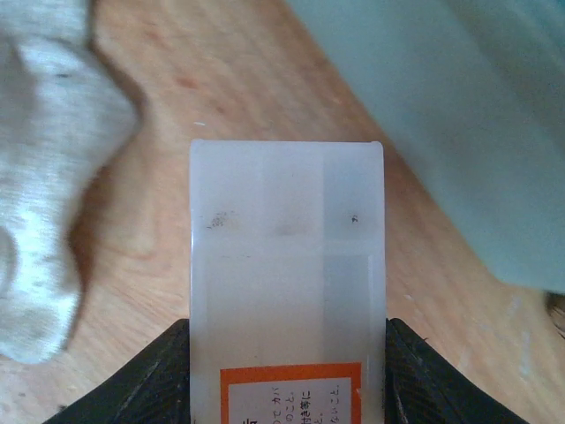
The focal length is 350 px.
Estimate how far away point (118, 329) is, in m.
0.154
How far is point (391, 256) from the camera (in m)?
0.183
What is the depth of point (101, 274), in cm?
15.7
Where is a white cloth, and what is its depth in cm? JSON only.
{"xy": [65, 117], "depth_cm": 13.7}
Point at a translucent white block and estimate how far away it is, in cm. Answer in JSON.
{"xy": [287, 291], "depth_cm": 8.4}
